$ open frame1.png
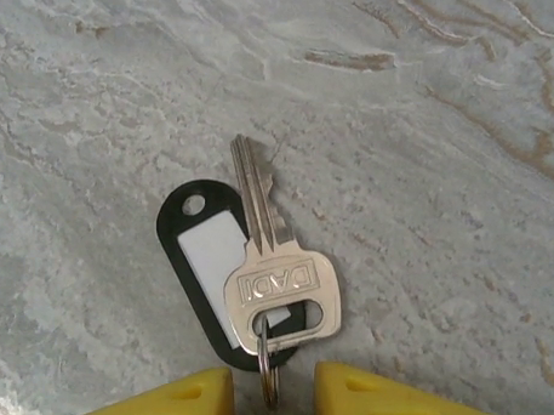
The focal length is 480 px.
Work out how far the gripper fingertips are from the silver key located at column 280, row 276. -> ~2.5 cm
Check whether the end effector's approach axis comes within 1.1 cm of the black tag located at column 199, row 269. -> no
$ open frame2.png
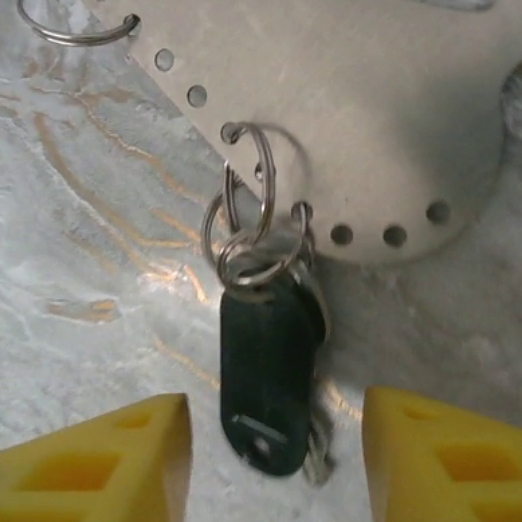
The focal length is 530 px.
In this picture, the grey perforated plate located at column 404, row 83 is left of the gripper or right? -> right
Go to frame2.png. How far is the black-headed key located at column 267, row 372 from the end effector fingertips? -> ~1.2 cm
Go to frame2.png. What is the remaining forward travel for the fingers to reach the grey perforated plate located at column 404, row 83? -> ~2.4 cm
